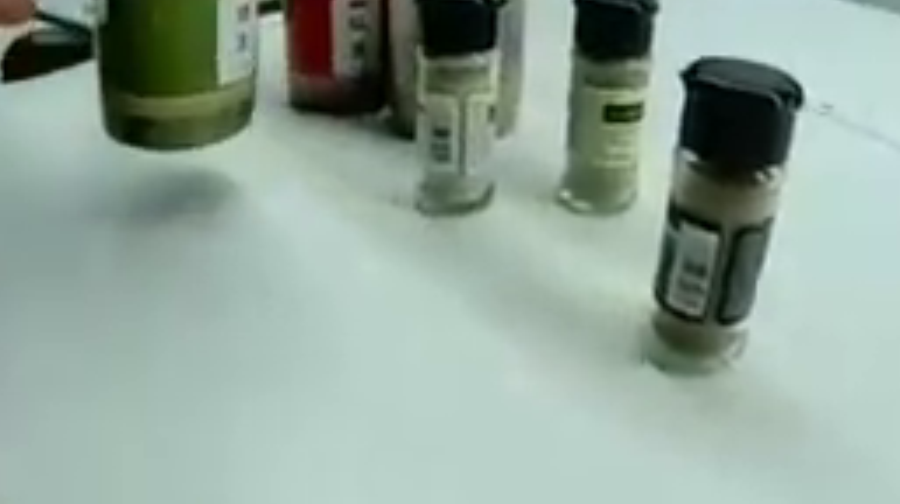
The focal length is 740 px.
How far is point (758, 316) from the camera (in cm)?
29.6
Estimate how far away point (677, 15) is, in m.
0.787
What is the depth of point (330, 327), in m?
0.281
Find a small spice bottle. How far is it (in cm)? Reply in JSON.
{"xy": [737, 120], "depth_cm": 21.5}
